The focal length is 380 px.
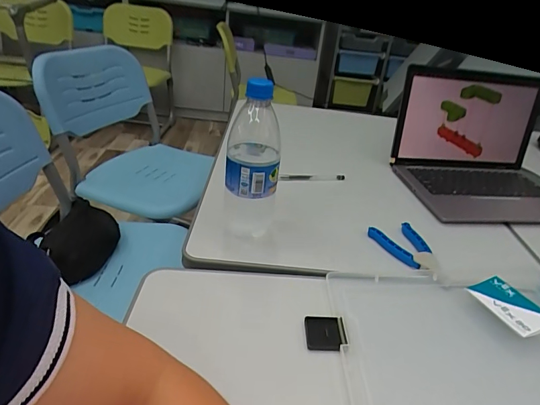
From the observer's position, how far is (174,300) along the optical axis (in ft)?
1.406

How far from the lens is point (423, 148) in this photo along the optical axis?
0.692 metres

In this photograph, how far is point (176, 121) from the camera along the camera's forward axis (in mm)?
2529

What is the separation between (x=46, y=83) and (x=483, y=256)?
1.028 m

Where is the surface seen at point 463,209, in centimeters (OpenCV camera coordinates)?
(30.2, 1.1, 59.1)

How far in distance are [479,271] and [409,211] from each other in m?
0.164

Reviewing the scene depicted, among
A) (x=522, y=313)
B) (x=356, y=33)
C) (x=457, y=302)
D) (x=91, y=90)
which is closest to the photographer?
(x=522, y=313)

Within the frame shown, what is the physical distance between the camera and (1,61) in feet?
5.876

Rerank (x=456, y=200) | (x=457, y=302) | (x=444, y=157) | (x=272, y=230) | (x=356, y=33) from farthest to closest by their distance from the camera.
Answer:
(x=356, y=33) → (x=444, y=157) → (x=456, y=200) → (x=272, y=230) → (x=457, y=302)

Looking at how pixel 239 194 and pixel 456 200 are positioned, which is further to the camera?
pixel 456 200

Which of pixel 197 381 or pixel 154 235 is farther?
pixel 154 235

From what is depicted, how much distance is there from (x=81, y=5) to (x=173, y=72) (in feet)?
1.986

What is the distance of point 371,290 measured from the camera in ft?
1.453

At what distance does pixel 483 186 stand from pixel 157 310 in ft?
1.839

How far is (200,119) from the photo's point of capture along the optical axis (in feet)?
7.850

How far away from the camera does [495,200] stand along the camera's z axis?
2.020 feet

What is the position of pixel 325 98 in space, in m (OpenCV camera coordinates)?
(0.221, -0.416, 1.527)

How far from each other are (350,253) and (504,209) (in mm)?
290

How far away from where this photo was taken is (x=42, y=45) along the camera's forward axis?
1828 millimetres

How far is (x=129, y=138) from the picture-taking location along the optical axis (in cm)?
217.8

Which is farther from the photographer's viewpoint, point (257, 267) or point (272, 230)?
point (272, 230)

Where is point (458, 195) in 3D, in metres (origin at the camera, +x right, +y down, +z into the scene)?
(0.308, -0.011, 0.618)

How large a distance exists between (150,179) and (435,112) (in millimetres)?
899
